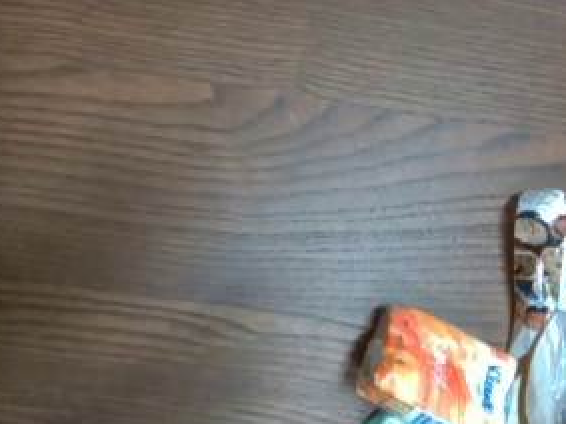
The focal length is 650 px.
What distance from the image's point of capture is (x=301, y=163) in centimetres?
36.9

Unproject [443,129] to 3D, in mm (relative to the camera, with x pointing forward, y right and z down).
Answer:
(380, 93, -48)

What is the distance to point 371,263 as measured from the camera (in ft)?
1.206

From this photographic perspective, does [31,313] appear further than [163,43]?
No

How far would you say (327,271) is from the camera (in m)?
0.365

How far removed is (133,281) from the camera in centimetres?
35.4

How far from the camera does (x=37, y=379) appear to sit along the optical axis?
0.344m

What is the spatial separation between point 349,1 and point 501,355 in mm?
217

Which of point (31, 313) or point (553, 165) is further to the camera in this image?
point (553, 165)

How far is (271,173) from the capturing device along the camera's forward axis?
367 mm

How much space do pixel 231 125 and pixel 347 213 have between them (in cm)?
8.2

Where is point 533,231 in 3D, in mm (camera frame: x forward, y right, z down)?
(358, 138, 11)

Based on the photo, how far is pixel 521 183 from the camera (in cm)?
38.1

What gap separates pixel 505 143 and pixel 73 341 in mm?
269

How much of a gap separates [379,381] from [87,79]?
0.226 metres

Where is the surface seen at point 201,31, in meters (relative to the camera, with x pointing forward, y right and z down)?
(0.372, -0.047, -0.103)

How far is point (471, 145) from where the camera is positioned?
0.380 meters

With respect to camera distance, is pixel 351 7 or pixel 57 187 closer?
pixel 57 187

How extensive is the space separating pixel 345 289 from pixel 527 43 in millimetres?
183

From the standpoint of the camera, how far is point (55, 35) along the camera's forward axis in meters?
0.363

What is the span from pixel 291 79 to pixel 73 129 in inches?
4.93
